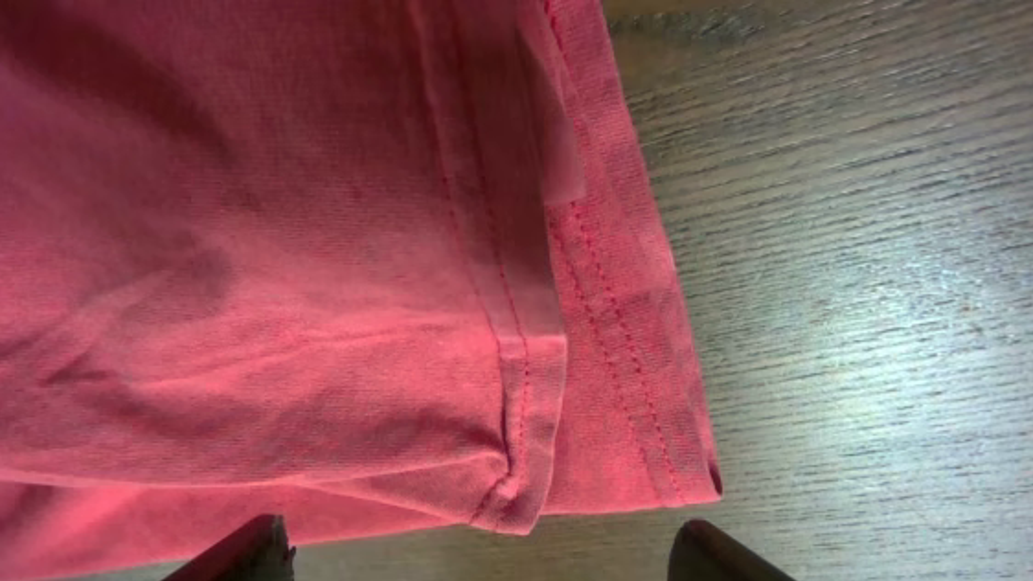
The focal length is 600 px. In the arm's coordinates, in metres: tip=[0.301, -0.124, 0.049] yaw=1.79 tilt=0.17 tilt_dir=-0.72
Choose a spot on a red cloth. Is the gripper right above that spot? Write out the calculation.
Red cloth: pixel (291, 295)
Spot straight below the gripper: (510, 377)
Error right in the picture ≈ -0.044 m
Error up in the picture ≈ 0.022 m
Picture right, in the arm's axes = (cos(yaw), sin(yaw)) = (cos(1.79), sin(1.79)) = (-0.217, 0.976)
Picture up, in the arm's axes = (-sin(yaw), cos(yaw)) = (-0.976, -0.217)
Move = error right × picture right + error up × picture up = -0.044 × (-0.217, 0.976) + 0.022 × (-0.976, -0.217) = (-0.012, -0.048) m
Target = tip + move = (0.301, -0.124) + (-0.012, -0.048) = (0.289, -0.172) m
Length of the move = √((-0.012)² + (-0.048)²) = 0.049 m
Lined up (within 0.02 m)? 0.049 ≥ 0.02, so no
